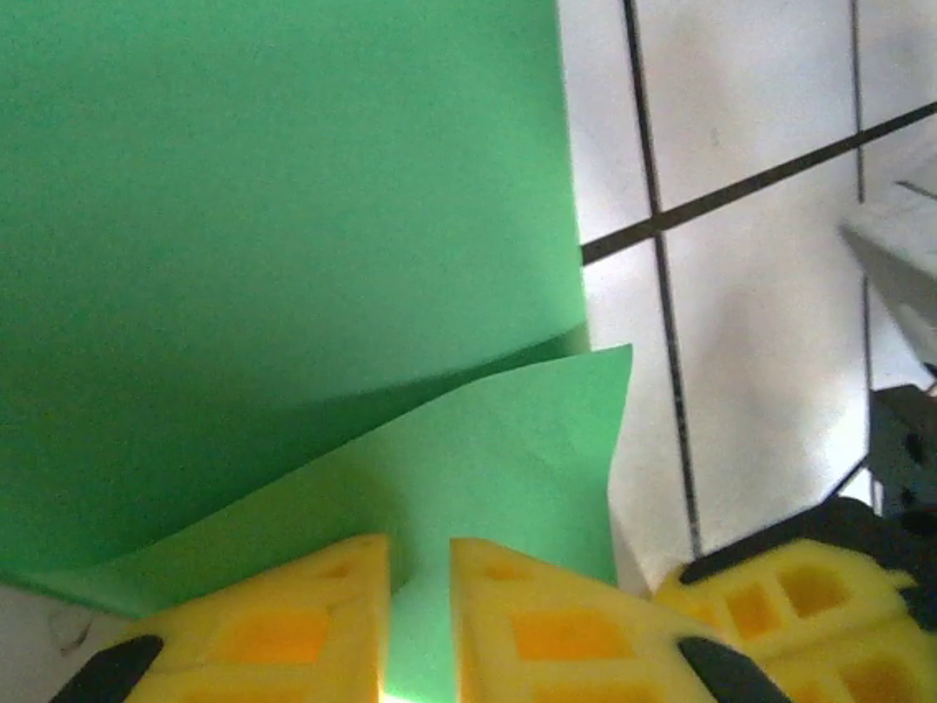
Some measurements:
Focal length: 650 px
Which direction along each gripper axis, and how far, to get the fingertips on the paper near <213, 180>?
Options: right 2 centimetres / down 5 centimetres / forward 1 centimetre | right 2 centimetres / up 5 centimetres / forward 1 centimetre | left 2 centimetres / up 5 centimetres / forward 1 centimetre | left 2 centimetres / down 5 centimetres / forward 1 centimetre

left 2 centimetres / up 5 centimetres / forward 1 centimetre

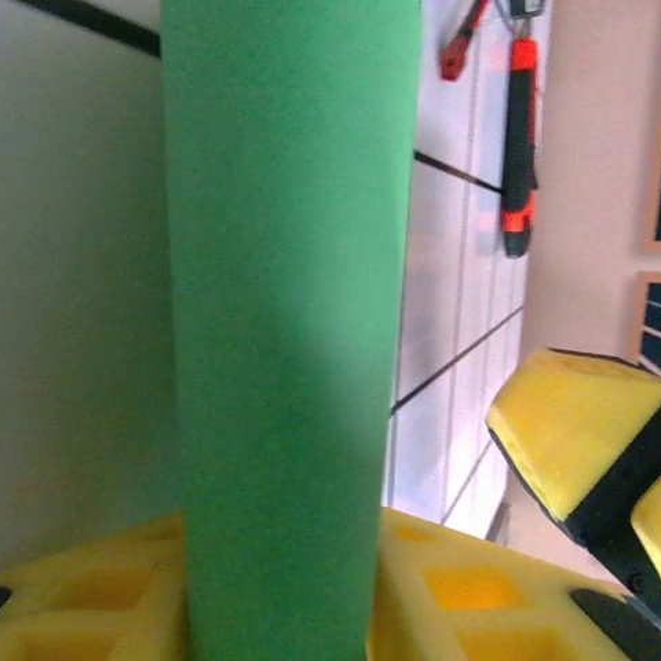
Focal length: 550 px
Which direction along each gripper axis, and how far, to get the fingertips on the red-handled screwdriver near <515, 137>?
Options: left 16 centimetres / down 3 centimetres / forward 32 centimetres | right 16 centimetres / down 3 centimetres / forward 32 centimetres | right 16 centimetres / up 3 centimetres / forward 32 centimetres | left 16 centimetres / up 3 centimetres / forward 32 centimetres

right 16 centimetres / up 3 centimetres / forward 32 centimetres

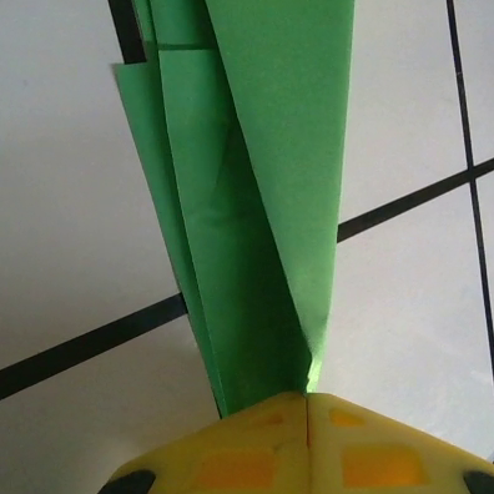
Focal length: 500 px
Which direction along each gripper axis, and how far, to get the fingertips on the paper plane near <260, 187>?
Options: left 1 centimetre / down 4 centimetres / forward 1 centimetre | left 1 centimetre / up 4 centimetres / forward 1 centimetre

left 1 centimetre / up 4 centimetres / forward 1 centimetre

